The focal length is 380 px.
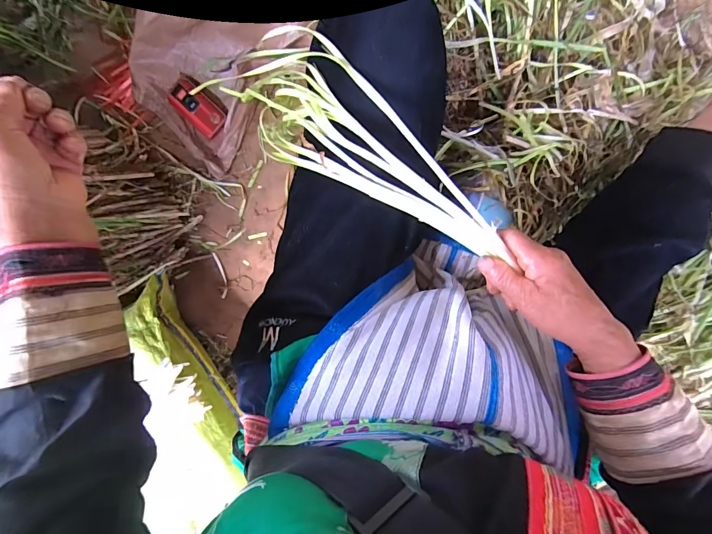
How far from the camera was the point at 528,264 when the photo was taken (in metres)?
0.322

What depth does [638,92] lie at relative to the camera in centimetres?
61.4

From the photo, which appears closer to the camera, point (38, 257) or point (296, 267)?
point (38, 257)

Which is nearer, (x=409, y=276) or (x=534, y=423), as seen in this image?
(x=534, y=423)

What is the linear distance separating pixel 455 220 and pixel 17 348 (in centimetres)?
33.9

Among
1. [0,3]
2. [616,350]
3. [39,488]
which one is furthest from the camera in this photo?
[0,3]

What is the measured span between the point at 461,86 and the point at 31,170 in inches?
20.86

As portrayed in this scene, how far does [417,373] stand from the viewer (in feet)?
0.987

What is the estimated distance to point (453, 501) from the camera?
197mm

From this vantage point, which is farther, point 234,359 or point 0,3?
point 0,3

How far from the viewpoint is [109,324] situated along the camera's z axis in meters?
0.305

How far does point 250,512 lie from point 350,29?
395 millimetres

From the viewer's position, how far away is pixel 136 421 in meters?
0.290

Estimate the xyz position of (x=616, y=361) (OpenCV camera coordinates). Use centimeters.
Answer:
(19.9, 7.2, 29.3)

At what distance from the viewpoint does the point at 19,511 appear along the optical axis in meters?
0.217

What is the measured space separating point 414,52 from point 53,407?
1.338 ft

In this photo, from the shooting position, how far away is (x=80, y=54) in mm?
708

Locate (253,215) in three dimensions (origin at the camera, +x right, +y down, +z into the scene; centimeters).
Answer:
(-19.9, -10.0, 74.9)

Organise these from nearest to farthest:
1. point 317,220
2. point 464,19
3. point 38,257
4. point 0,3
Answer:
1. point 38,257
2. point 317,220
3. point 464,19
4. point 0,3

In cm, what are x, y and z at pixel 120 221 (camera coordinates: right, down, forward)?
(-39.0, -7.5, 63.4)

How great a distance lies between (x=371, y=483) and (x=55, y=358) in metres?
0.230

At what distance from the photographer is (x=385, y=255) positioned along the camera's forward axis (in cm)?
37.9

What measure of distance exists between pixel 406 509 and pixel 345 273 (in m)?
0.204
